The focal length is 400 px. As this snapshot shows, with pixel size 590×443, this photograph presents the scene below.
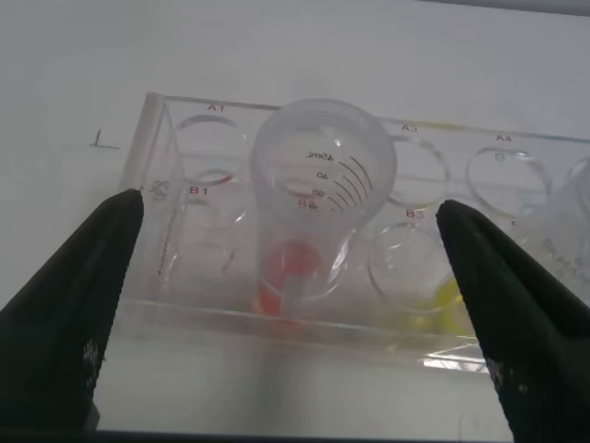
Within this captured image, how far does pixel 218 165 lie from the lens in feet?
0.741

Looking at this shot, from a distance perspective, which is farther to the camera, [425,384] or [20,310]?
[425,384]

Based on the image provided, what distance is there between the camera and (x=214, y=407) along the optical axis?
17.0 cm

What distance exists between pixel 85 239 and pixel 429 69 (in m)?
0.255

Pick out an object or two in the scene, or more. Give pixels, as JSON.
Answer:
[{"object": "clear rack", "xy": [169, 259]}]

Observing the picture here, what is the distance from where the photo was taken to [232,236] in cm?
20.2

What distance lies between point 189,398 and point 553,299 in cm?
14.4

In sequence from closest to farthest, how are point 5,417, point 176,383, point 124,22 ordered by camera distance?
point 5,417
point 176,383
point 124,22

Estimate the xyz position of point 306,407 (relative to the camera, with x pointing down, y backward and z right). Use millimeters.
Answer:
(81, -174, 5)

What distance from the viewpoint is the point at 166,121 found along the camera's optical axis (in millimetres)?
238

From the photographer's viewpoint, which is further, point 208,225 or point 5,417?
point 208,225

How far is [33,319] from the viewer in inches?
2.71

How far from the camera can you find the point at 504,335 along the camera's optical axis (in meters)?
0.090

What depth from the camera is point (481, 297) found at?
0.099 metres

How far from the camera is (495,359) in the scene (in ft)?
0.305

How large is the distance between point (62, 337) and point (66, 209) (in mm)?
162

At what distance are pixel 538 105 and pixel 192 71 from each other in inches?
8.80

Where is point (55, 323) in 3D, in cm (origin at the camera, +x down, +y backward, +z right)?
(1.9, -6.9, -4.4)
